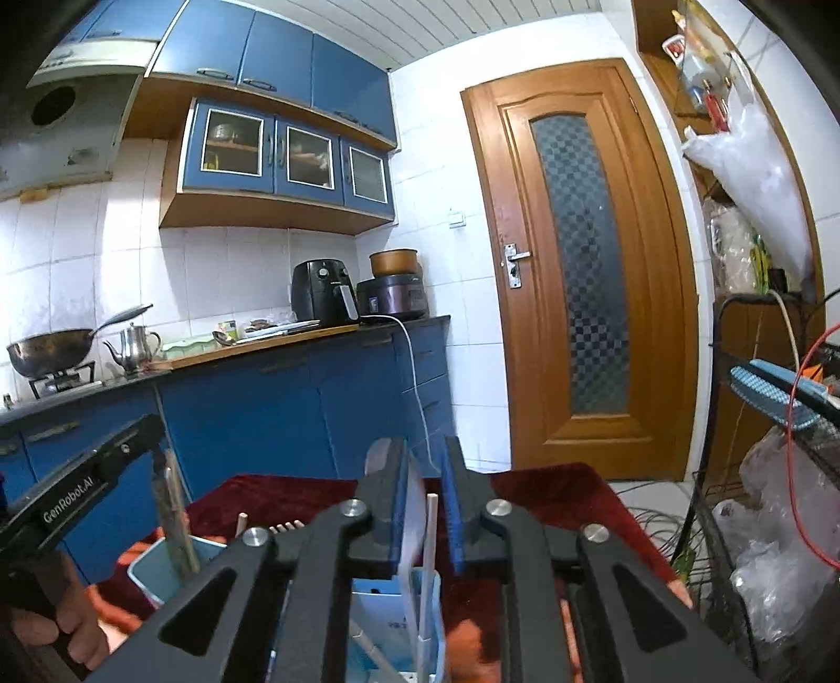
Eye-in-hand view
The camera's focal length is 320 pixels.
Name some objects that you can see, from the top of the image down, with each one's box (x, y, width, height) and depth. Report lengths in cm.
1. wooden door: [463, 60, 234, 419]; 109.9 cm
2. brown metal pot: [370, 249, 52, 28]; 139.1 cm
3. black air fryer: [291, 259, 68, 68]; 116.0 cm
4. dark rice cooker: [356, 274, 73, 46]; 138.2 cm

